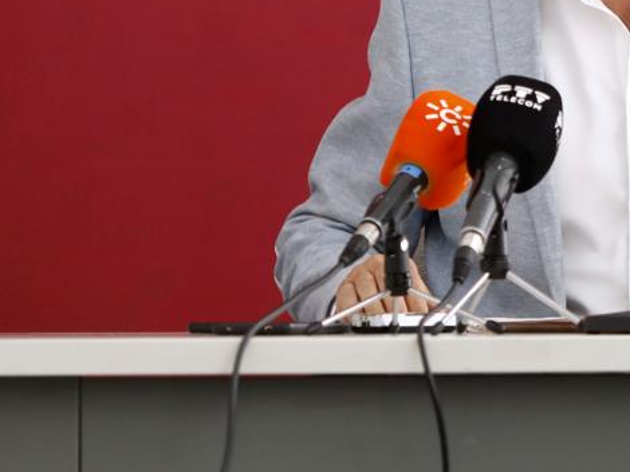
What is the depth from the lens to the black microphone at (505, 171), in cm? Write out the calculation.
Edge pixels: (501, 77), (479, 269)
Physical size across the line of sight ≈ 13.4 cm
Size in the image = √((501 − 479)² + (269 − 77)²) = 193 px
Focal length ≈ 6000 px
Distance from the camera = focal length × physical size ÷ size in the image = 6000 × 13.4 ÷ 193 = 416.6 cm
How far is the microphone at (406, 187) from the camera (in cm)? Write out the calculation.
Edge pixels: (455, 93), (385, 251)
Physical size across the line of sight ≈ 12.1 cm
Size in the image = √((455 − 385)² + (251 − 93)²) = 173 px
Distance from the camera = focal length × physical size ÷ size in the image = 6000 × 12.1 ÷ 173 = 419.7 cm
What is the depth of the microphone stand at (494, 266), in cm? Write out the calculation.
Edge pixels: (441, 313), (574, 313)
Physical size across the line of sight ≈ 9.3 cm
Size in the image = 574 − 441 = 133 px
Distance from the camera = focal length × physical size ÷ size in the image = 6000 × 9.3 ÷ 133 = 419.5 cm
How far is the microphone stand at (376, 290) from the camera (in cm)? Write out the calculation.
Edge pixels: (322, 319), (435, 307)
Physical size across the line of sight ≈ 7.9 cm
Size in the image = √((435 − 322)² + (319 − 307)²) = 114 px
Distance from the camera = focal length × physical size ÷ size in the image = 6000 × 7.9 ÷ 114 = 415.8 cm
